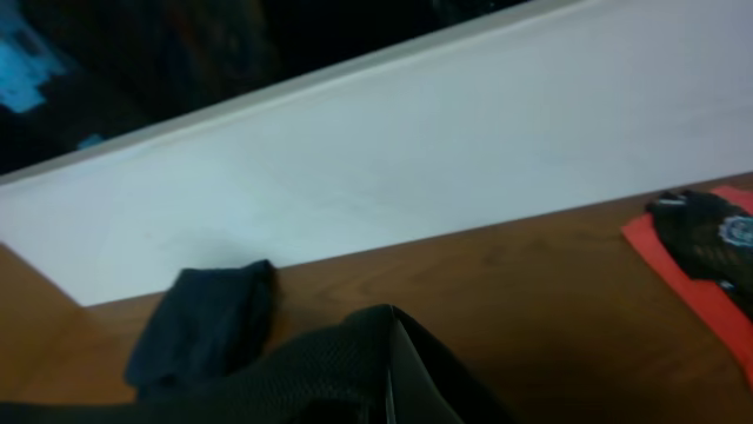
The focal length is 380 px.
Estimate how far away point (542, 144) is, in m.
0.648
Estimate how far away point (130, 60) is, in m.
0.654
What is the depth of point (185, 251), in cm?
86.1
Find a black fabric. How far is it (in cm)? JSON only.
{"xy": [688, 213], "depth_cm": 59.1}
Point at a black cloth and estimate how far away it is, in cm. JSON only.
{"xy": [202, 339], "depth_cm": 67.4}
